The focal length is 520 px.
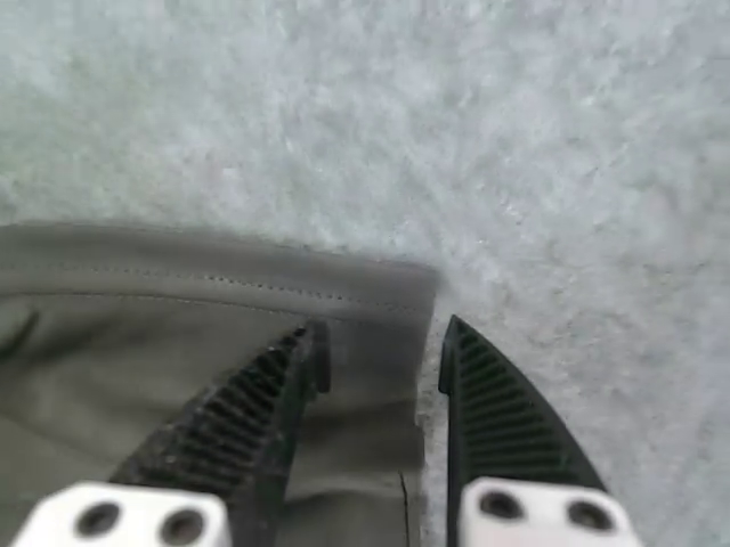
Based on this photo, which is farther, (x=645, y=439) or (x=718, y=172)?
(x=645, y=439)

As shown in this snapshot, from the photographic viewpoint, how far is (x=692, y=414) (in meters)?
0.153

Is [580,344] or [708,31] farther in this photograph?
[580,344]

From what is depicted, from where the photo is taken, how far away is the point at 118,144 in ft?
0.407

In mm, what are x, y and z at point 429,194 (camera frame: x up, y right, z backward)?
(19, 18, -131)

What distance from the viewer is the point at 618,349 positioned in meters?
0.146

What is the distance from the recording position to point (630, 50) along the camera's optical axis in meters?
0.124

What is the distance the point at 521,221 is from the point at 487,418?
0.058m

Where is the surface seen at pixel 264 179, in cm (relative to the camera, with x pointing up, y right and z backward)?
(2.2, -2.3, -12.8)

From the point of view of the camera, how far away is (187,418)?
0.310ft

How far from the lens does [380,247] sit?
134 millimetres

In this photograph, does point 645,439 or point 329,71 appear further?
point 645,439

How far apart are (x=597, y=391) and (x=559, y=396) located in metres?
0.011

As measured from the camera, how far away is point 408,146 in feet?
0.417

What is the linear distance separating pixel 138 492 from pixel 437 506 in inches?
4.02

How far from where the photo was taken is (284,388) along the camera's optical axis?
0.355ft

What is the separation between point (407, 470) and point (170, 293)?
3.19 inches

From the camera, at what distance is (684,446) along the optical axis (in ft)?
0.513

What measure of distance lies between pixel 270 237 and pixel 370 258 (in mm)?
26

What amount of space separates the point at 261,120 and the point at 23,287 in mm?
71

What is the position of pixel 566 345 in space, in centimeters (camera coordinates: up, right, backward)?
(-2.2, 5.8, -14.6)
